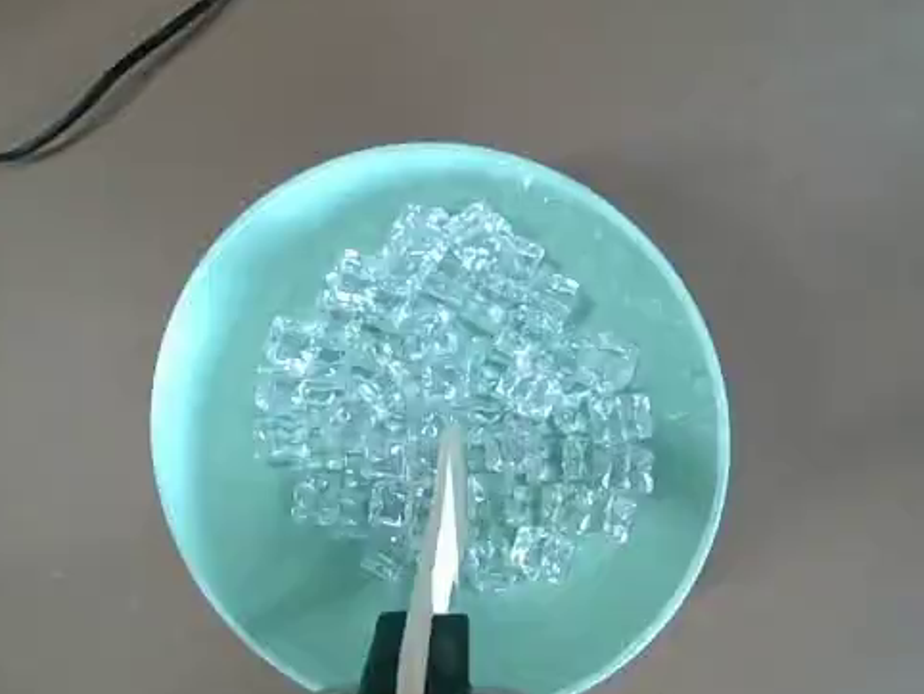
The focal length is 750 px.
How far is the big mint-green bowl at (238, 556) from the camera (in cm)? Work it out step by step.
Actual size ≈ 19.7 cm
Opposite edges: (151, 400), (728, 444)
Size in the image = √((728 − 151)² + (444 − 400)²) = 579 px
Distance = focal length × actual size / size in the image = 750 × 19.7 / 579 = 25.5 cm
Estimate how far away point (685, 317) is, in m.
0.234
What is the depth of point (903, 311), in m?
0.312
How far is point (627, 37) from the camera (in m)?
0.316
